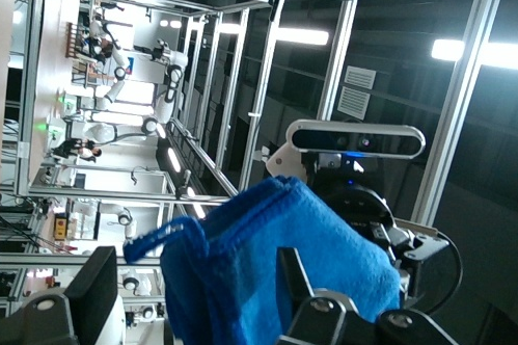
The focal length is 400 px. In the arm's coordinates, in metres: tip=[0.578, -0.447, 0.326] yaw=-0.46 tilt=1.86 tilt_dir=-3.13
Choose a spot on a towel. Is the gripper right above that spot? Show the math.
Towel: pixel (338, 265)
Spot straight below the gripper: (195, 280)
Offset right in the image ≈ -0.009 m, ignoring height (the point only appears right of the landing spot because of the viewpoint)
Offset up in the image ≈ -0.006 m, ignoring height (the point only appears above the landing spot because of the viewpoint)
Image right, in the arm's axes = (cos(yaw), sin(yaw)) = (cos(-0.46), sin(-0.46)) = (0.896, -0.444)
Image up, in the arm's axes = (-sin(yaw), cos(yaw)) = (0.444, 0.896)
Move = offset right × image right + offset up × image up = -0.009 × (0.896, -0.444) + (-0.006) × (0.444, 0.896) = (-0.011, -0.001) m
Goal = tip + move = (0.578, -0.447) + (-0.011, -0.001) = (0.567, -0.448) m
Length of the move = √((-0.011)² + (-0.001)²) = 0.011 m
Lined up (within 0.02 m)? 0.011 < 0.02, so yes
